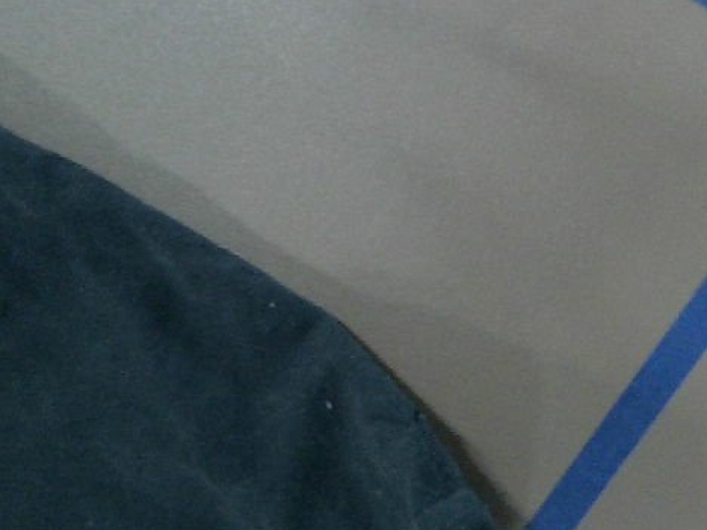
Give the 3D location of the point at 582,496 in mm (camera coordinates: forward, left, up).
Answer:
(174, -57, -58)

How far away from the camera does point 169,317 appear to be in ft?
0.615

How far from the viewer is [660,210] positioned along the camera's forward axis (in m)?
0.168

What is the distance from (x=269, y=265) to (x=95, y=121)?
0.063m

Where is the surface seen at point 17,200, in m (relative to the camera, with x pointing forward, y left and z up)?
(0.195, 0.092, 0.018)

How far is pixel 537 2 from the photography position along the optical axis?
0.171 metres

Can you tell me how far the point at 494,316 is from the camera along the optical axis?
0.176 metres

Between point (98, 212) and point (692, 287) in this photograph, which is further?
point (98, 212)

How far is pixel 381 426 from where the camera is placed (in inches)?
6.93

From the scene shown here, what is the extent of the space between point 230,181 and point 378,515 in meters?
0.094

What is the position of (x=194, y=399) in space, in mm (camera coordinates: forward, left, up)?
(187, 42, -35)

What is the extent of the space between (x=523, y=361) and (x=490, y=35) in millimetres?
83

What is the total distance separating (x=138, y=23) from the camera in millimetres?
192

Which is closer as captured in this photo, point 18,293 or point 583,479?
point 583,479

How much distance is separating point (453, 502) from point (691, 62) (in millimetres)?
121

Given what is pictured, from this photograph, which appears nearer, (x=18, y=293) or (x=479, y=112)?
(x=479, y=112)

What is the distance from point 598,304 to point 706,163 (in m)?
0.043

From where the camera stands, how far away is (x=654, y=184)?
0.168 metres

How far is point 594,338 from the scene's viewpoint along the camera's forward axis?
172 millimetres

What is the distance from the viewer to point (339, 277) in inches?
7.23

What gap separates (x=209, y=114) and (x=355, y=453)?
97 millimetres
